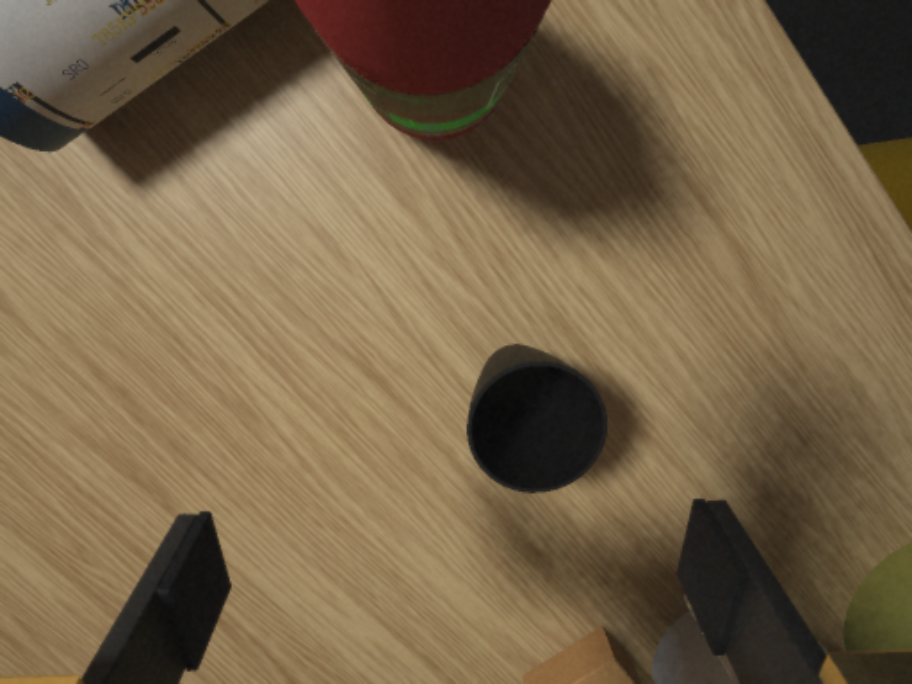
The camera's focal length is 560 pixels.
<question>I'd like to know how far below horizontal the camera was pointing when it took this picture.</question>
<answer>76°</answer>
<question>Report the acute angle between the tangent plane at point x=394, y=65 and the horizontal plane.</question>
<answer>61°</answer>
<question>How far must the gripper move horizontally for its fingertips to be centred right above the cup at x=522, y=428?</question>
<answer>31 millimetres</answer>
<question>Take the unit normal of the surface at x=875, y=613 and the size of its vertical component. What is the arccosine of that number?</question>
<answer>90°</answer>
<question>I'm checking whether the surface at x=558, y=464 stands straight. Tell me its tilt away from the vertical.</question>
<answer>7°</answer>
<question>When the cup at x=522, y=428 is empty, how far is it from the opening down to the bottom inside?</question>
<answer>57 millimetres</answer>
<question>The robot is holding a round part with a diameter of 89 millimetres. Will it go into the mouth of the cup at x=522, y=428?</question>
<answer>no</answer>
